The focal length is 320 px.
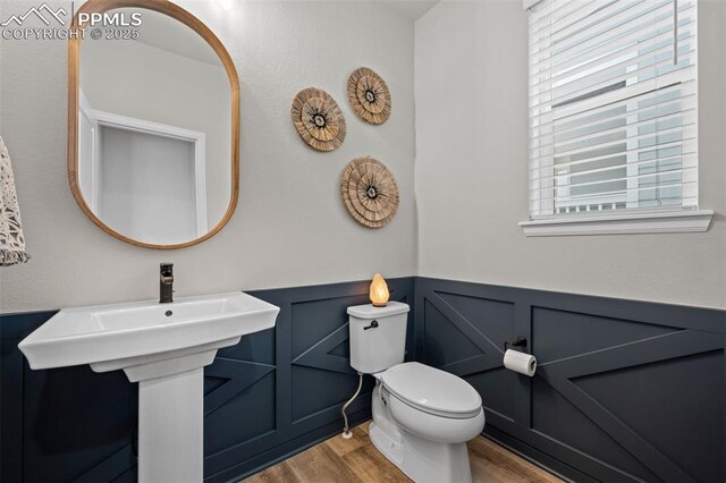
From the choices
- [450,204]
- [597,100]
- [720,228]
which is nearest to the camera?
[720,228]

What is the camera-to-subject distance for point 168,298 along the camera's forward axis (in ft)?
4.17

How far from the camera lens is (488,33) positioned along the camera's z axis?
1814 millimetres

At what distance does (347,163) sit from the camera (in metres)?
1.93

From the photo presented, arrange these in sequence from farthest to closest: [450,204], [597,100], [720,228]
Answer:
[450,204]
[597,100]
[720,228]

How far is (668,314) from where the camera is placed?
123cm

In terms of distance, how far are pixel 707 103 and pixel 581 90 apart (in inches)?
18.2

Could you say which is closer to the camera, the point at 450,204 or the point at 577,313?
the point at 577,313

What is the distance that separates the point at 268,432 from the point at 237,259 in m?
0.89

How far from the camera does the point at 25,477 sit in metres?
1.11

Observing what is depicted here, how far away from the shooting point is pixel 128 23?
132 centimetres

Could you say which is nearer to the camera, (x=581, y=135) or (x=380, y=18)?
(x=581, y=135)

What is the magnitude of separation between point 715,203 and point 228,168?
77.1 inches

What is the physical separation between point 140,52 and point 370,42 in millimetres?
1325

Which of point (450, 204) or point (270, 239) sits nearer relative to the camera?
point (270, 239)

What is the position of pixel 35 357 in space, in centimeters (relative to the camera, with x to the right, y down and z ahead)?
(-82, 29, 80)

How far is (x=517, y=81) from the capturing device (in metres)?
1.70

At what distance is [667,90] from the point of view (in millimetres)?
1246

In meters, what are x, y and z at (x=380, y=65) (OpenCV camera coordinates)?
(0.12, -1.17, 2.11)

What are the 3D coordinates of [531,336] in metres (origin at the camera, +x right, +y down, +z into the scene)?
(0.86, 0.49, 1.62)

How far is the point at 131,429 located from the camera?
4.19 feet

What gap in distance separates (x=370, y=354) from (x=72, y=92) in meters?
1.74

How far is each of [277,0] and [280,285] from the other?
1.50m
